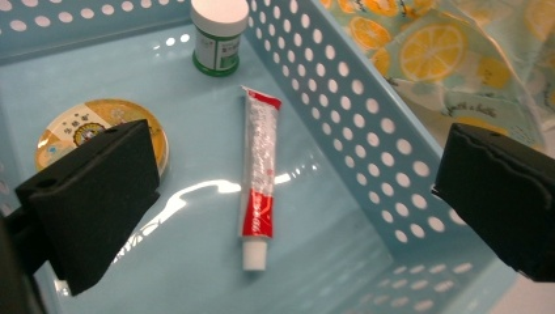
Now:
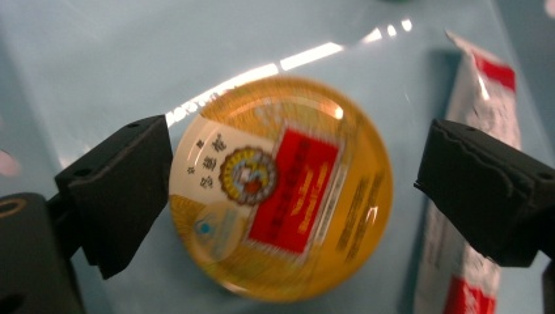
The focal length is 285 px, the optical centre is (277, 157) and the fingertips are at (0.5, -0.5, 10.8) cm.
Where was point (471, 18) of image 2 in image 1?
[261, 84]
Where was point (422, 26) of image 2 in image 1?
[234, 87]
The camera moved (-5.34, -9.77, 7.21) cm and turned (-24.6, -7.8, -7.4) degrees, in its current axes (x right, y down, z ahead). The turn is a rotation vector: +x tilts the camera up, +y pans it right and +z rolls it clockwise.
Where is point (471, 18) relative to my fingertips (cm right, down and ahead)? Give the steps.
Same point in image 1: (261, 84)
Lens distortion: small
With the camera's turn undone = (261, 84) rotated by (24.6, 7.8, 7.4) degrees = (323, -73)
Parallax in x = 323 − 471 = -148 px
Pixels from centre = 323 − 277 = 46 px
Depth = (focal length × move right − pixels from centre × move ahead) / parallax = (285 × (-5.34) − 46 × 7.21) / (-148) = (-1521.9 − 331.66) / (-148) = -1853.56 / (-148) = 12.5 cm
Right of the camera = (x − centre x) × depth / focal length = (471 − 277) × 12.5 / 285 = 8.5 cm
Down from the camera = (y − centre y) × depth / focal length = (18 − 157) × 12.5 / 285 = -6.1 cm
Offset = (right, down, depth) − fingertips = (8.5, -6.1, 12.5) − (0.5, -0.5, 10.8) = (8.0, -5.6, 1.7) cm
Would the fingertips close on that exact spot? no
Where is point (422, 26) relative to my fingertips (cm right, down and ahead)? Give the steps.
Same point in image 1: (234, 87)
Lens distortion: small
With the camera's turn undone = (234, 87) rotated by (24.6, 7.8, 7.4) degrees = (289, -71)
Parallax in x = 289 − 422 = -133 px
Pixels from centre = 289 − 277 = 12 px
Depth = (focal length × move right − pixels from centre × move ahead) / parallax = (285 × (-5.34) − 12 × 7.21) / (-133) = (-1521.9 − 86.52) / (-133) = -1608.42 / (-133) = 12.1 cm
Right of the camera = (x − centre x) × depth / focal length = (422 − 277) × 12.1 / 285 = 6.2 cm
Down from the camera = (y − centre y) × depth / focal length = (26 − 157) × 12.1 / 285 = -5.6 cm
Offset = (right, down, depth) − fingertips = (6.2, -5.6, 12.1) − (0.5, -0.5, 10.8) = (5.7, -5.1, 1.3) cm
Would the fingertips close on that exact spot? no
